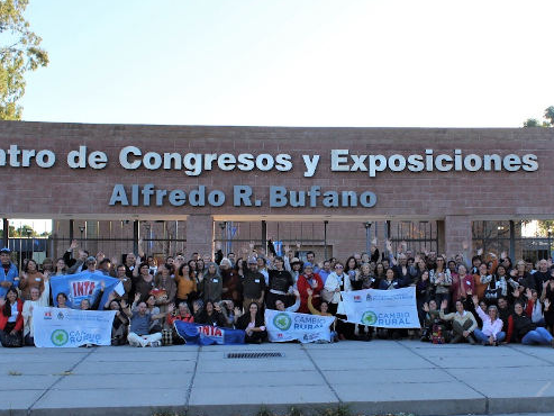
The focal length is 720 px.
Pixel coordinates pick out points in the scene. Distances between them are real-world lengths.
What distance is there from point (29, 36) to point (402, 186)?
2582 centimetres

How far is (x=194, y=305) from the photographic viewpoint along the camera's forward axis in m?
13.0

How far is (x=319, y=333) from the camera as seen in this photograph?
1315 cm

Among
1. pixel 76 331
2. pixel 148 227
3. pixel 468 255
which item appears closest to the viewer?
pixel 76 331

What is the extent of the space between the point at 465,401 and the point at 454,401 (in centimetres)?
13

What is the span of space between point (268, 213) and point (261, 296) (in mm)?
3893

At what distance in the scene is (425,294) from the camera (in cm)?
1342

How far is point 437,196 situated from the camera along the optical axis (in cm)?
1704

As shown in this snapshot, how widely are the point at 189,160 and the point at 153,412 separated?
9879mm

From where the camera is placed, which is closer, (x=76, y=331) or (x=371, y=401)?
(x=371, y=401)

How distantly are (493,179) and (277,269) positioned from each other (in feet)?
21.8

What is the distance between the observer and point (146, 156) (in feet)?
55.4

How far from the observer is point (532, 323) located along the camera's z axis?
12400mm

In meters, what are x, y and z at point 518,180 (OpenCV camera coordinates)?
(5.88, -0.67, 17.05)

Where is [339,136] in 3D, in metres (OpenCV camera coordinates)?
(1.52, -1.72, 17.21)

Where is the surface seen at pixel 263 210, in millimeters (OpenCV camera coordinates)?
(-313, 66, 16959)

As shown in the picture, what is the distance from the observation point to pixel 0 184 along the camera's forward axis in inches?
659

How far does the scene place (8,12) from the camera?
35145mm

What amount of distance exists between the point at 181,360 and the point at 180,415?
327cm

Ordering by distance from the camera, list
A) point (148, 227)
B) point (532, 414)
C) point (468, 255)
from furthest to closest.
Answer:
1. point (148, 227)
2. point (468, 255)
3. point (532, 414)

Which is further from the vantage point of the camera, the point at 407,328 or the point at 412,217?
the point at 412,217

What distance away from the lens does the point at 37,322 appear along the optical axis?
12.7 m
